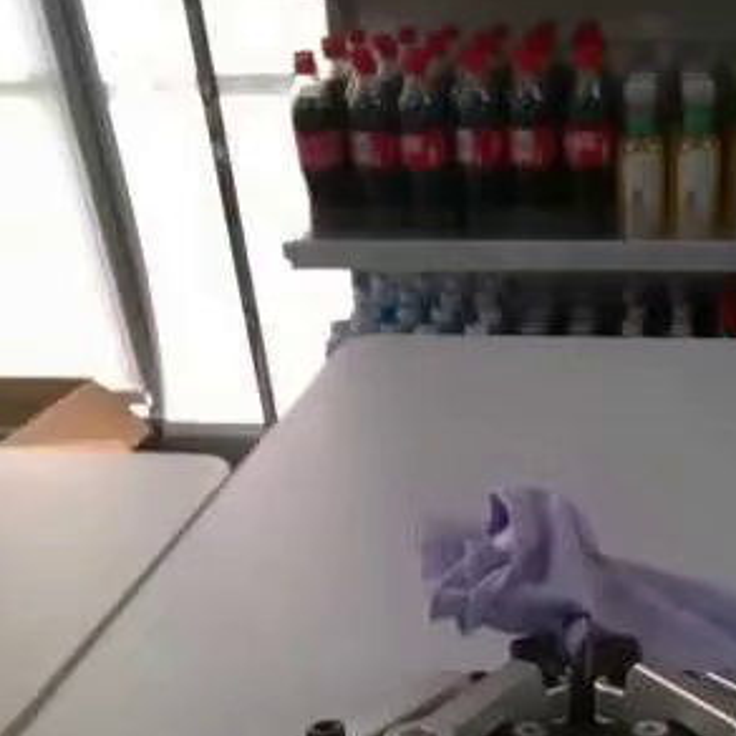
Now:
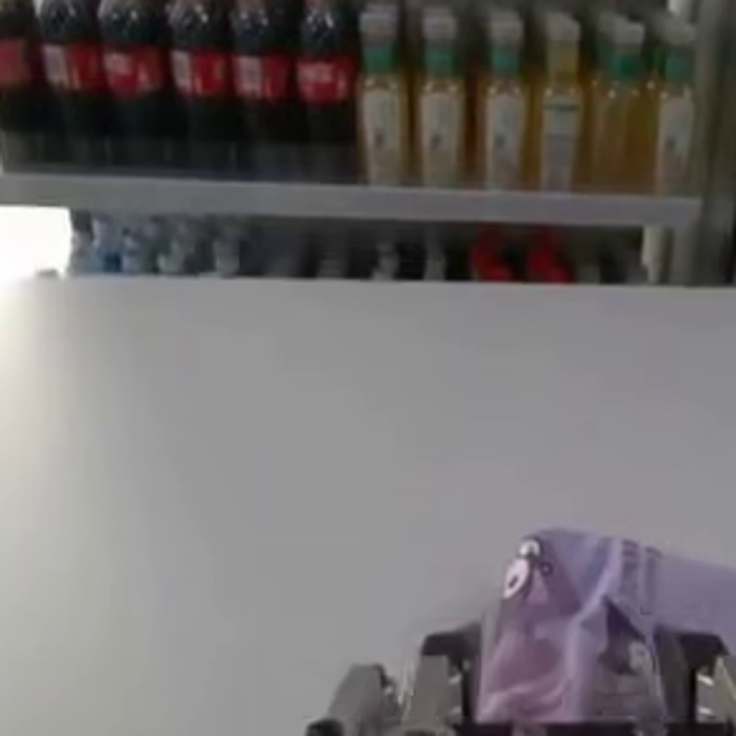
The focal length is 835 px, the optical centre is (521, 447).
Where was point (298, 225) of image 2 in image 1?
[555, 278]
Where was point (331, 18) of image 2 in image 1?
[597, 90]
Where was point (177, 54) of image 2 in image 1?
[461, 131]
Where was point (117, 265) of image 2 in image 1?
[393, 317]
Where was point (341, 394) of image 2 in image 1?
[654, 444]
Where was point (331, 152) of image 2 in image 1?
[592, 212]
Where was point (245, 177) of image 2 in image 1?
[514, 237]
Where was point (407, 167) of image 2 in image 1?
[662, 222]
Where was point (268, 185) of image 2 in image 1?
[535, 243]
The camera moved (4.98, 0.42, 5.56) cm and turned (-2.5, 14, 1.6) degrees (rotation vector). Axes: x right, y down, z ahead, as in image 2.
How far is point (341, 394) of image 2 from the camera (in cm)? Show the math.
Match in image 1: (654, 444)
Lens distortion: small
Without the rotation = (654, 444) rotated by (2.5, -14, -1.6) degrees = (448, 407)
Parallax in x = 448 − 341 = 107 px
Pixels from centre = 448 − 521 = -73 px
Depth = (focal length × move right − pixels from centre × move ahead) ÷ parallax = (835 × 4.98 − (-73) × 5.56) ÷ 107 = (4158.3 − (-405.88)) ÷ 107 = 4564.18 ÷ 107 = 42.7 cm
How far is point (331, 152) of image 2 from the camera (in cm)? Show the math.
Match in image 1: (592, 212)
Lens distortion: small
Without the rotation = (592, 212) rotated by (2.5, -14, -1.6) degrees = (379, 170)
Parallax in x = 379 − 331 = 48 px
Pixels from centre = 379 − 521 = -142 px
Depth = (focal length × move right − pixels from centre × move ahead) ÷ parallax = (835 × 4.98 − (-142) × 5.56) ÷ 48 = (4158.3 − (-789.52)) ÷ 48 = 4947.82 ÷ 48 = 103.1 cm
